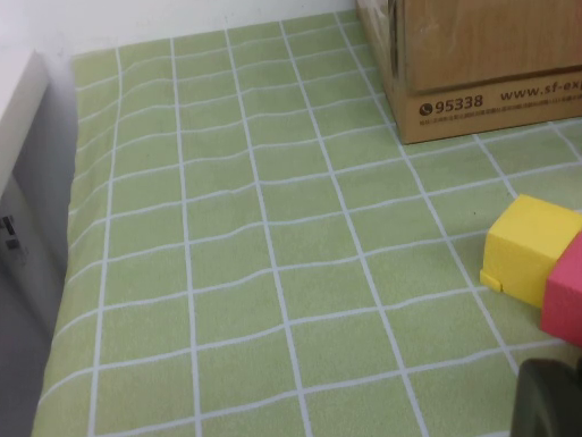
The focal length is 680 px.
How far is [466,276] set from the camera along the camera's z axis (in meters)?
0.354

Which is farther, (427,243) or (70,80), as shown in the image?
(70,80)

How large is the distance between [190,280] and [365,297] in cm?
9.7

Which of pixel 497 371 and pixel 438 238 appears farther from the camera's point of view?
pixel 438 238

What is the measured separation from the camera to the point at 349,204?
409 mm

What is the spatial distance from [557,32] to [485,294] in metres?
0.167

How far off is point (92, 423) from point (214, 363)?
6.1 cm

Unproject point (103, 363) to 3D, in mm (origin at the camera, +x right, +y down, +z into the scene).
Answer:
(-92, 72, 338)

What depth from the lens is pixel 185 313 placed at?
1.170ft

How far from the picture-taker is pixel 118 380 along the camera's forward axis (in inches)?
12.93

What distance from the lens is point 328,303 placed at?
35.0 cm

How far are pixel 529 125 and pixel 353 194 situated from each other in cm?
12.9

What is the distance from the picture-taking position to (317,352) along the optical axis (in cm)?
32.7

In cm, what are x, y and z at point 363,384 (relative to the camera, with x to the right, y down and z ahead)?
(3.3, 7.6, 31.0)

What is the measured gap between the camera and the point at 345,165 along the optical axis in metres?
0.439

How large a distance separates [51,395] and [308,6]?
406 millimetres

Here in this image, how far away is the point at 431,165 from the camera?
429 mm

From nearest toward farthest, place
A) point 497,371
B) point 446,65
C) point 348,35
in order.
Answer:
point 497,371, point 446,65, point 348,35

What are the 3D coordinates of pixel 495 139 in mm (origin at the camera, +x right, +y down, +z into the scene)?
(131, -51, 441)

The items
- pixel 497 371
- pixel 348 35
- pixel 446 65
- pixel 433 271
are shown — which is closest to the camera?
pixel 497 371

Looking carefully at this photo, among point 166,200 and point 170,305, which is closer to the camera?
point 170,305

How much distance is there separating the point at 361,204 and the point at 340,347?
4.26 inches

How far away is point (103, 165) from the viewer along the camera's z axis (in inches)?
18.80
